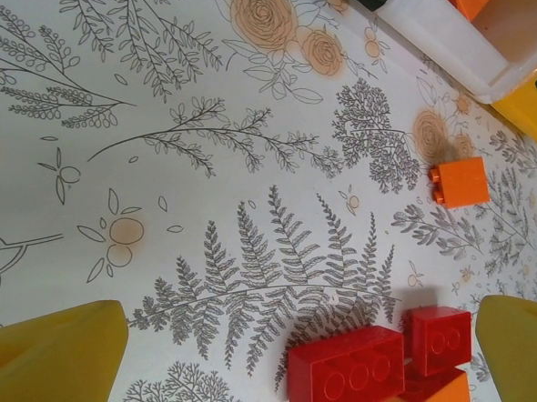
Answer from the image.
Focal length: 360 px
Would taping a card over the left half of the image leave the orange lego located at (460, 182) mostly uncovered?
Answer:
Yes.
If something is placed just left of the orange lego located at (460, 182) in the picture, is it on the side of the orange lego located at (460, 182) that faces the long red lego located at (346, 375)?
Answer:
Yes.
